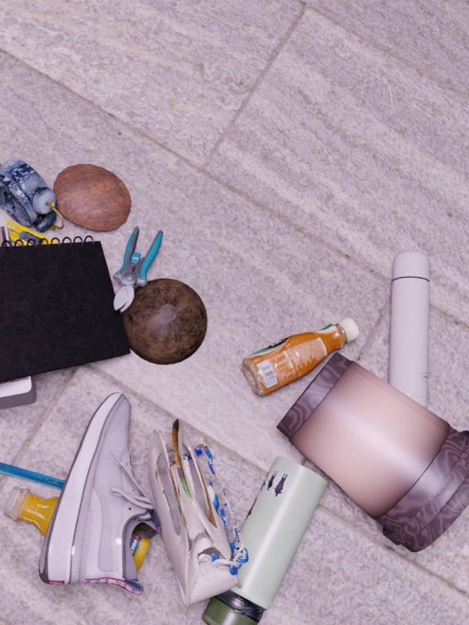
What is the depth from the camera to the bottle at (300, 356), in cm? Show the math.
Opposite edges: (246, 380), (357, 325)
Real size parallel to the image plane ≈ 16.9 cm
Size in pixels = √((357 - 246)² + (380 - 325)²) = 124 px
Focal length ≈ 800 px
Distance from the camera = focal length × real size / size in pixels = 800 × 16.9 / 124 = 109.0 cm
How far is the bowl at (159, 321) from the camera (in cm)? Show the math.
Opposite edges: (164, 278), (164, 365)
Real size parallel to the image plane ≈ 11.8 cm
Size in pixels = 365 - 278 = 87 px
Distance from the camera = focal length × real size / size in pixels = 800 × 11.8 / 87 = 108.5 cm
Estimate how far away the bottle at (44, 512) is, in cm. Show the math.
Opposite edges: (7, 498), (145, 557)
Real size parallel to the image plane ≈ 19.1 cm
Size in pixels = √((145 - 7)² + (557 - 498)²) = 150 px
Distance from the camera = focal length × real size / size in pixels = 800 × 19.1 / 150 = 101.9 cm
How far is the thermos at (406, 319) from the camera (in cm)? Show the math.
Opposite edges: (413, 250), (410, 397)
Real size parallel to the image plane ≈ 20.6 cm
Size in pixels = √((413 - 410)² + (397 - 250)²) = 147 px
Distance from the camera = focal length × real size / size in pixels = 800 × 20.6 / 147 = 112.1 cm
